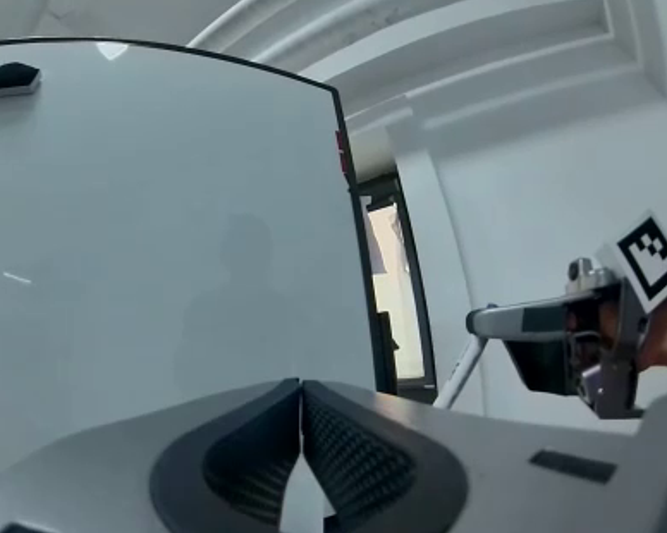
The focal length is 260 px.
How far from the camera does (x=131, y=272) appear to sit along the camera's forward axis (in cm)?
28.1

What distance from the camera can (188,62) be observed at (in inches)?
16.01

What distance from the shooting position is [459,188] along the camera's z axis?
738 millimetres

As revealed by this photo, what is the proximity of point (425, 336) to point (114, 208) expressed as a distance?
3.204ft

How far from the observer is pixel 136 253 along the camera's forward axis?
0.29 meters

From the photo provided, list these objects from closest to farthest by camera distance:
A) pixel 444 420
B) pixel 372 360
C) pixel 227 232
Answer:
pixel 444 420 → pixel 227 232 → pixel 372 360

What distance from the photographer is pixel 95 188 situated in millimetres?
275

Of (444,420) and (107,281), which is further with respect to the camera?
(107,281)

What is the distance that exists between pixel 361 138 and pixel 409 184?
0.939 ft

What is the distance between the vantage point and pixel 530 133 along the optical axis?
658 millimetres

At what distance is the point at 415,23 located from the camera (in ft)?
2.25

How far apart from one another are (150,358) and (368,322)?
1.099 feet

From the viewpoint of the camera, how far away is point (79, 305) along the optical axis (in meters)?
0.24

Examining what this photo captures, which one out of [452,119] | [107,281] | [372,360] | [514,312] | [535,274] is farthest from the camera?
[452,119]

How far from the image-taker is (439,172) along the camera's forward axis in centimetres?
77.3

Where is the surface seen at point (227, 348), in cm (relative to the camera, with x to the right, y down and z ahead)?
(-13.9, 11.1, 32.1)

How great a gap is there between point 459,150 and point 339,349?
0.72 m

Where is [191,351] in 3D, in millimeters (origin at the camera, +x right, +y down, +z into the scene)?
(-179, 112, 296)

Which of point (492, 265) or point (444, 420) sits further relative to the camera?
point (492, 265)

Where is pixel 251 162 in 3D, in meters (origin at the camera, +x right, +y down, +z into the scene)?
(-0.141, -0.183, 0.418)

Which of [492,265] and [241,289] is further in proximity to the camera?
[492,265]

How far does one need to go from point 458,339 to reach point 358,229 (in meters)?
0.39

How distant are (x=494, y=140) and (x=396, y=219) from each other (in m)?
0.49
